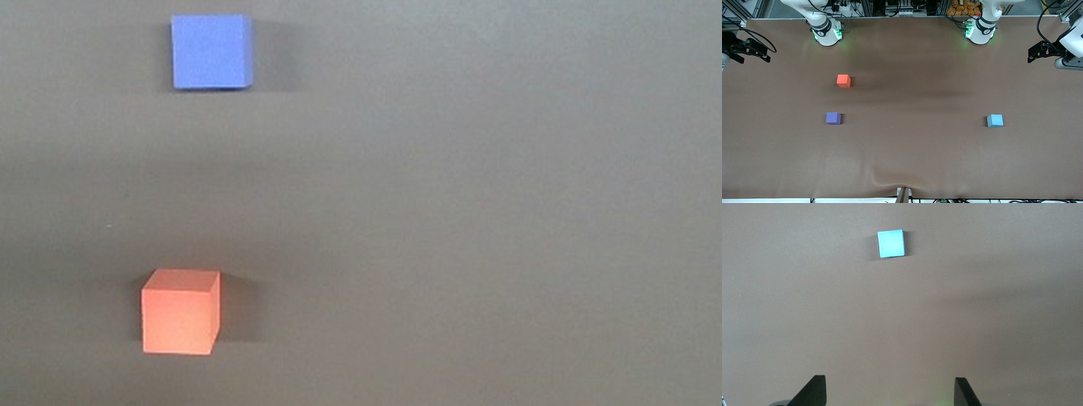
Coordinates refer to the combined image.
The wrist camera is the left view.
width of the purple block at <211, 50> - 67 millimetres
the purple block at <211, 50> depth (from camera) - 568 millimetres
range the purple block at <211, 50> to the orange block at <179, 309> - 233 millimetres
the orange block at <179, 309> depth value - 620 millimetres
